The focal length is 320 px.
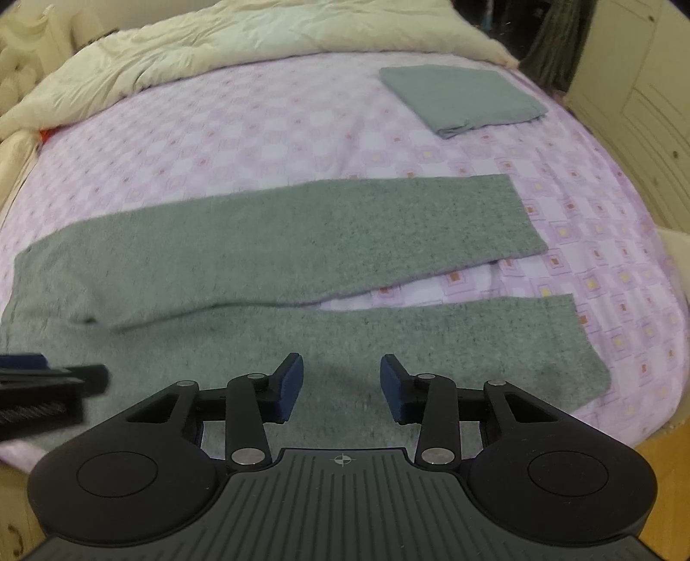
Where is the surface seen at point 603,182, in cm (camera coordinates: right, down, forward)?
(46.1, -19.1, 40.2)

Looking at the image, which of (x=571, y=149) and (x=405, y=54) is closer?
(x=571, y=149)

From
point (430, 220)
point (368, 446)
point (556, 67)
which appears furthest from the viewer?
point (556, 67)

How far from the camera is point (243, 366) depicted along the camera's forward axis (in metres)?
0.286

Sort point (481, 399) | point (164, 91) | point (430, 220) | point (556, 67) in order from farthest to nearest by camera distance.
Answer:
point (556, 67) > point (164, 91) > point (430, 220) > point (481, 399)

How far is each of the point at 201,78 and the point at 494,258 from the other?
79.5 cm

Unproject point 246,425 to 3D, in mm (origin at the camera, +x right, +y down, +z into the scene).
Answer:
(-23, 32, 68)

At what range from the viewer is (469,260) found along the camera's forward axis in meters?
0.322

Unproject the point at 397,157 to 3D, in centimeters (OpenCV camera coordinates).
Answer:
(7.6, -18.6, 41.6)

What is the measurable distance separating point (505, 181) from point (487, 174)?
1.04 inches

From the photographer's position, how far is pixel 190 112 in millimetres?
532

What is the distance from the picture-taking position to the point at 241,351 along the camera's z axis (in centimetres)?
29.1

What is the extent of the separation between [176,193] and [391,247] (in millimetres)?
316

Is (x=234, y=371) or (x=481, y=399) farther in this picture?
(x=234, y=371)

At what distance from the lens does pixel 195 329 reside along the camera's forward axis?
0.295m

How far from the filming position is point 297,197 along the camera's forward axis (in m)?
0.376

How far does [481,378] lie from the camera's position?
260 millimetres

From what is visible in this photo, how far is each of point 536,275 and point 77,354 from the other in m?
0.545

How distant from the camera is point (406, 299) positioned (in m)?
0.311

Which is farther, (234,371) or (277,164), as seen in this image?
(277,164)

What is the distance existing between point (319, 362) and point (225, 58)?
80.4 cm

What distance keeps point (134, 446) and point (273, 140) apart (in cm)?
48.2

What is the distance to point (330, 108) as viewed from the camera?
0.490m
